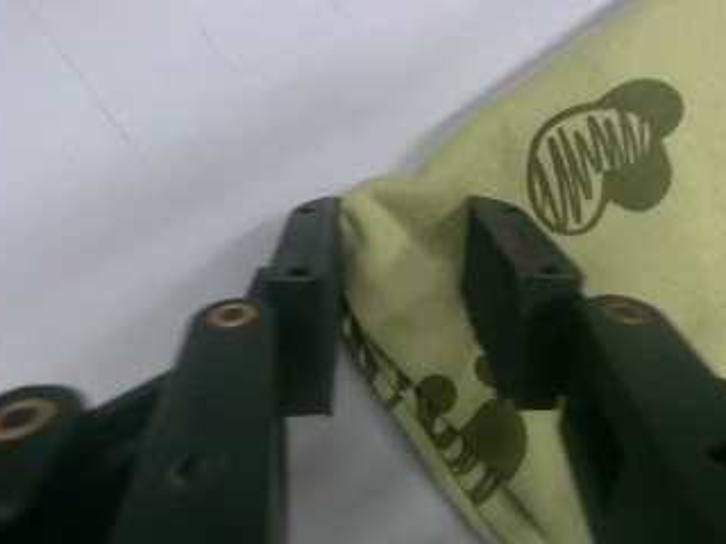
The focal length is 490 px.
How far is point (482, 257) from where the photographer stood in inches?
3.70

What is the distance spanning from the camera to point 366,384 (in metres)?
0.105

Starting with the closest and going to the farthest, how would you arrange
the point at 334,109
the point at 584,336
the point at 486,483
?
1. the point at 584,336
2. the point at 486,483
3. the point at 334,109

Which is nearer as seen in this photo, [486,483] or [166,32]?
[486,483]

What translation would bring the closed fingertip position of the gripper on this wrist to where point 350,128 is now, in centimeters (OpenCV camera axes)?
(-1.1, -3.0, 1.1)

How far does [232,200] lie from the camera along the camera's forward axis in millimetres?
113

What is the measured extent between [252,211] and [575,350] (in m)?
0.074

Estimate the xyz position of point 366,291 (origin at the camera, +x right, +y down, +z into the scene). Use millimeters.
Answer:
(1, 4, 100)

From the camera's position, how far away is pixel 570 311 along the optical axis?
0.257 feet

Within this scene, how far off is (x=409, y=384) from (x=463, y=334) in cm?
1.5

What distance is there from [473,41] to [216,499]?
0.120m

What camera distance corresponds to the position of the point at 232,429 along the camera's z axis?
56 mm

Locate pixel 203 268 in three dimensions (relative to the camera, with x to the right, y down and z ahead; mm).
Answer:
(-35, -1, 110)

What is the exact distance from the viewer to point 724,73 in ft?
0.385

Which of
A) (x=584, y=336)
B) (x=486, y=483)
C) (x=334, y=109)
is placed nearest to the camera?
(x=584, y=336)

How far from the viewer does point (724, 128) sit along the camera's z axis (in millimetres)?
116

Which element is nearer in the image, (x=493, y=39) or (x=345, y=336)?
(x=345, y=336)

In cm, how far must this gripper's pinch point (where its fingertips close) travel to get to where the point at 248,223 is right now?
3.5

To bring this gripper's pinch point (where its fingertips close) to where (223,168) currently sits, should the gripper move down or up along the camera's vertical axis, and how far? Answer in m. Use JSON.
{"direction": "up", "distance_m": 0.019}

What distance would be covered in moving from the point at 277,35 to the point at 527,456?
0.113m

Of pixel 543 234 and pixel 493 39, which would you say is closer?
pixel 543 234

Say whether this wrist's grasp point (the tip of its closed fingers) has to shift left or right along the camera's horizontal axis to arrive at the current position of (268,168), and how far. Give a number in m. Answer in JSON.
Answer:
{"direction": "left", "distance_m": 0.030}

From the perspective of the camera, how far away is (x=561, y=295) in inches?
3.07

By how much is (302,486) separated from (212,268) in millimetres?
50

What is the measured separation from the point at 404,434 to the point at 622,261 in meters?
0.062

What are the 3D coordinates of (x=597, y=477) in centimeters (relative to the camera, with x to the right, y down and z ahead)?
(3.2, 2.8, 6.6)

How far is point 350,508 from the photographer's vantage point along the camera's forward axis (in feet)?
0.336
